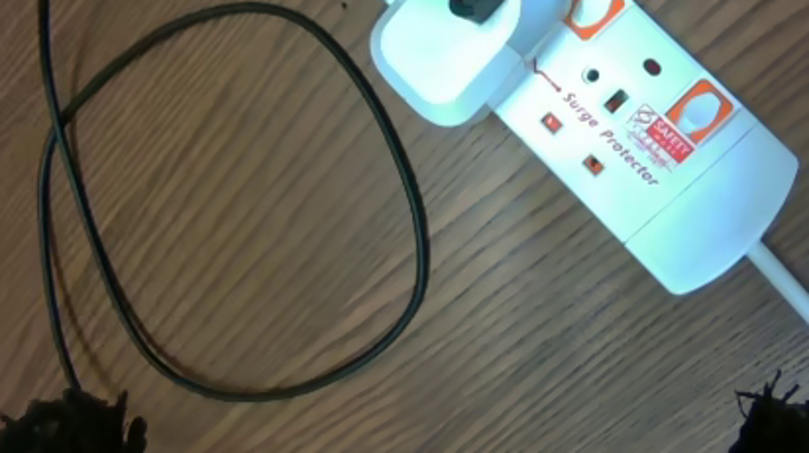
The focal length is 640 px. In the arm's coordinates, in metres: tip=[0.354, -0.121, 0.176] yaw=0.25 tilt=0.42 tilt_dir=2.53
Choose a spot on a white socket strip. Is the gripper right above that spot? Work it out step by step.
White socket strip: at (674, 169)
Going straight down, the gripper lands at: (558, 227)
Gap right in the picture ≈ 0.044 m
Gap up in the picture ≈ 0.028 m
Picture right, in the arm's axes = (cos(yaw), sin(yaw)) = (cos(0.25), sin(0.25)) = (0.969, 0.247)
Picture up, in the arm's axes = (-sin(yaw), cos(yaw)) = (-0.247, 0.969)
Move = gap right × picture right + gap up × picture up = 0.044 × (0.969, 0.247) + 0.028 × (-0.247, 0.969) = (0.036, 0.038) m
Goal = tip + move = (0.354, -0.121) + (0.036, 0.038) = (0.390, -0.083) m
Length of the move = √(0.036² + 0.038²) = 0.052 m
Lined up (within 0.02 m)? 0.052 ≥ 0.02, so no
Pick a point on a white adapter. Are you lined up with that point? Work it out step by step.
White adapter: at (450, 34)
Going straight down, the gripper lands at: (558, 227)
Gap right in the picture ≈ -0.032 m
Gap up in the picture ≈ 0.074 m
Picture right, in the arm's axes = (cos(yaw), sin(yaw)) = (cos(0.25), sin(0.25)) = (0.969, 0.247)
Picture up, in the arm's axes = (-sin(yaw), cos(yaw)) = (-0.247, 0.969)
Move = gap right × picture right + gap up × picture up = -0.032 × (0.969, 0.247) + 0.074 × (-0.247, 0.969) = (-0.049, 0.064) m
Goal = tip + move = (0.354, -0.121) + (-0.049, 0.064) = (0.305, -0.057) m
Length of the move = √((-0.049)² + 0.064²) = 0.081 m
Lined up (within 0.02 m)? 0.081 ≥ 0.02, so no
